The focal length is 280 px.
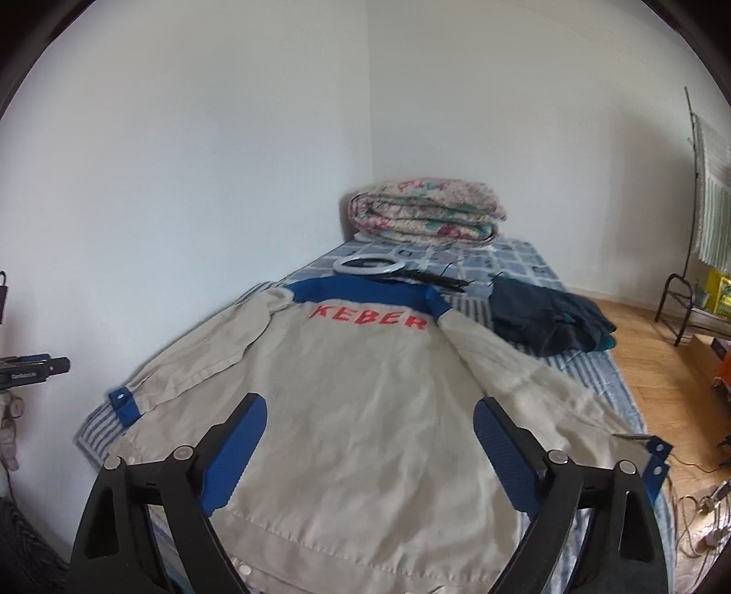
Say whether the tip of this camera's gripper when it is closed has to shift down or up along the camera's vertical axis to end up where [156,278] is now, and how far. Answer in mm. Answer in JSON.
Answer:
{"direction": "up", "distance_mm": 126}

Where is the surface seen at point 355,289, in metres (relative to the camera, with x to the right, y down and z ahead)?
(-0.033, -0.068, 0.730)

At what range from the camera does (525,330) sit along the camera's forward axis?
1.657ft

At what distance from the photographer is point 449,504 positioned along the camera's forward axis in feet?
0.809

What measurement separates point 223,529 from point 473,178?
1.853 metres

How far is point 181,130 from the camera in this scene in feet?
1.549

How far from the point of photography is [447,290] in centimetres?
80.1

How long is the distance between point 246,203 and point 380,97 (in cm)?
130.2

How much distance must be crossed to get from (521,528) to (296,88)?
136.0cm

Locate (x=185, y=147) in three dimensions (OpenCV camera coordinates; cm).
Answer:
(-46.0, -42.3, 50.6)

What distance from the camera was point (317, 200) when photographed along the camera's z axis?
1162 millimetres

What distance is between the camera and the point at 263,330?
0.562 meters

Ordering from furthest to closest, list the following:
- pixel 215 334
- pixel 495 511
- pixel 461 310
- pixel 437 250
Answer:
1. pixel 437 250
2. pixel 461 310
3. pixel 215 334
4. pixel 495 511

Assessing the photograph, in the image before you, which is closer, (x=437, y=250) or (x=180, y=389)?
(x=180, y=389)

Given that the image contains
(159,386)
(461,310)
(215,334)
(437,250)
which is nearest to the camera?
(159,386)

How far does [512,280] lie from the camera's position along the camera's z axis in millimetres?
639

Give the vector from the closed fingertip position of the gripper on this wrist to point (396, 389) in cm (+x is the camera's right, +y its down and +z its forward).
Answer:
(4.1, 7.2, 28.1)

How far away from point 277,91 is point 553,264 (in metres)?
1.798

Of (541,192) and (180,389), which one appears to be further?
(541,192)

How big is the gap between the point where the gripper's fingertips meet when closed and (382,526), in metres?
0.211

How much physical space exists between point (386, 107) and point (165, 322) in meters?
1.710

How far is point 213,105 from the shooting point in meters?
0.529

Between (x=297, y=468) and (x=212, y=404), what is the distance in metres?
0.184

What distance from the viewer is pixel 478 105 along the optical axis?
4.132 ft

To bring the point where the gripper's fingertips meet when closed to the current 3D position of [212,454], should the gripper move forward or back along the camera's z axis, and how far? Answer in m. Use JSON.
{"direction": "back", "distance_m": 0.059}

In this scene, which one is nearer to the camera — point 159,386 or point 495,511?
point 495,511

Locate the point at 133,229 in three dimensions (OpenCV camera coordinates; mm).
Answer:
(-518, -191, 440)
